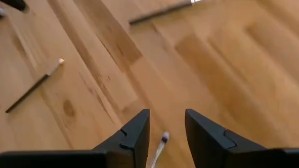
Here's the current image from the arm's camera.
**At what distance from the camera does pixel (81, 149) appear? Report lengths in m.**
I'd say 0.254 metres.

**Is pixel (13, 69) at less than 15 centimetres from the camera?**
No.

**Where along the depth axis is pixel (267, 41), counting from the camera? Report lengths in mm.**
Estimated at 219 millimetres.

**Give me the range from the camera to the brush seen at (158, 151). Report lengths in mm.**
The brush seen at (158, 151) sits about 223 millimetres away.

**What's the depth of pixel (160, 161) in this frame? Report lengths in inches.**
8.8 inches or so.

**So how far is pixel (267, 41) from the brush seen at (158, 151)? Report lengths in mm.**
Estimated: 211 millimetres.

